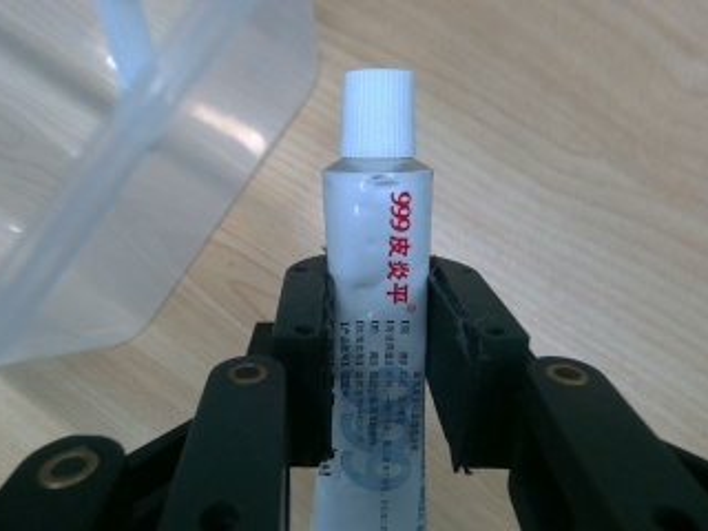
Compute the depth of the spot at x=454, y=246 in camera coordinates. Round it. Say it as you would aloud.
Twenty-one centimetres
How far is the spot at x=286, y=144 from where the picture was taken? Round it. Say it as you would aloud.
Twenty-two centimetres
the depth at the spot at x=144, y=332? Round it. Say it as you would aloud.
Twenty-one centimetres
More than 10 centimetres between the camera and the spot at x=100, y=317?
Yes
